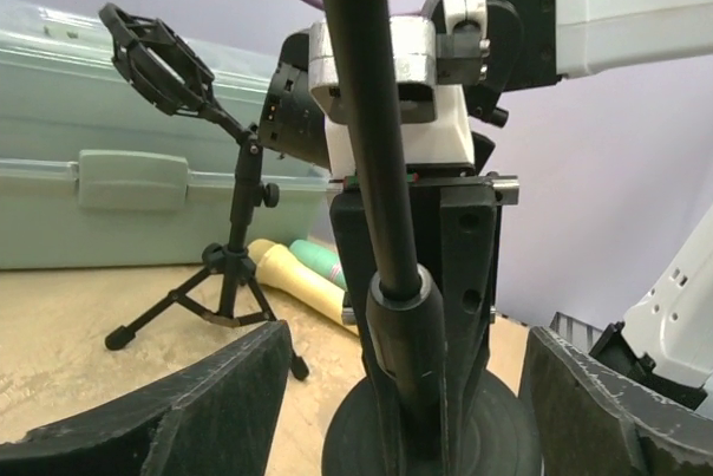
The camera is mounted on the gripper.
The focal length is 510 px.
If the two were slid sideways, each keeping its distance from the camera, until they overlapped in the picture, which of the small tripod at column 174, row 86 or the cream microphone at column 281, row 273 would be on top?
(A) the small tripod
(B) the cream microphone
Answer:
A
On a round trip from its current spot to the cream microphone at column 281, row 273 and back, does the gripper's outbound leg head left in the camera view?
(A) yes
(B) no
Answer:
A
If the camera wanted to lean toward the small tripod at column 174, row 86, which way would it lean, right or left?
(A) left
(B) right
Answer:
A
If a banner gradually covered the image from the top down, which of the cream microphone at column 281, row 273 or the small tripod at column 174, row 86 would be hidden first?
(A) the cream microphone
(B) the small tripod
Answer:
B
